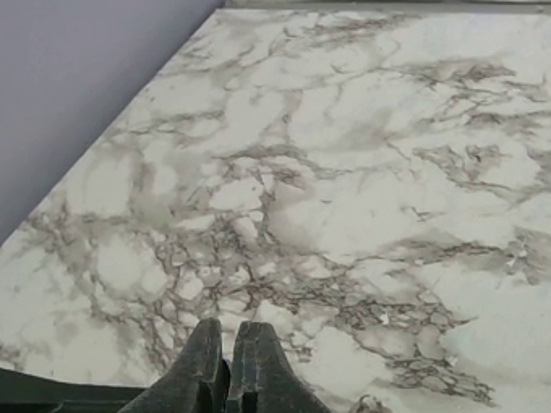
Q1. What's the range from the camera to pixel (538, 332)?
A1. about 36.1 centimetres

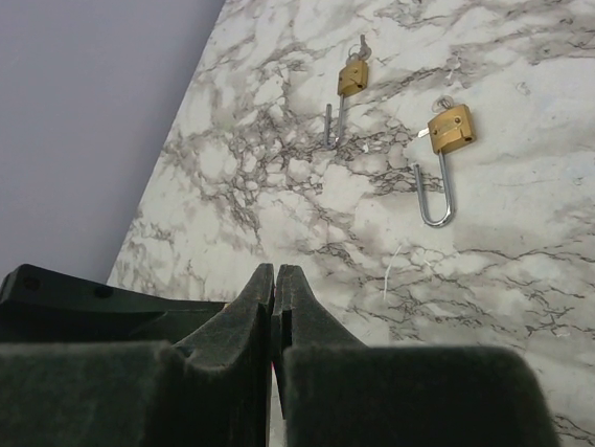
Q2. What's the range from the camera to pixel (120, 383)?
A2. about 3.2 centimetres

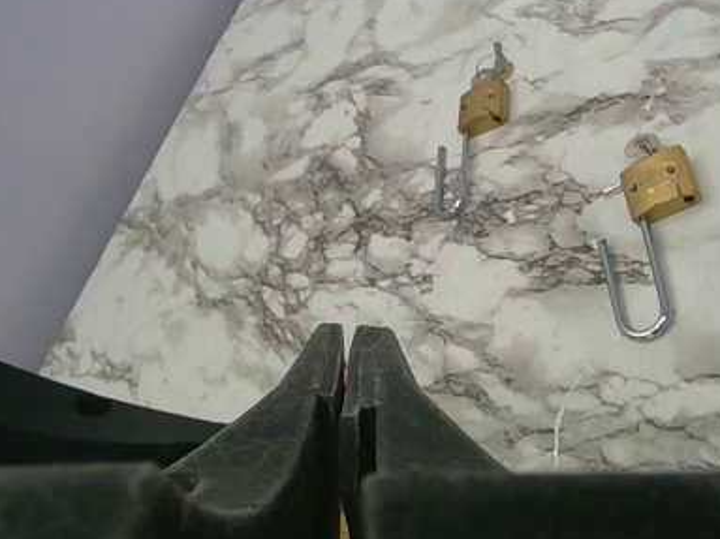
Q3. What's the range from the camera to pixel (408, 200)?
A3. about 44.2 centimetres

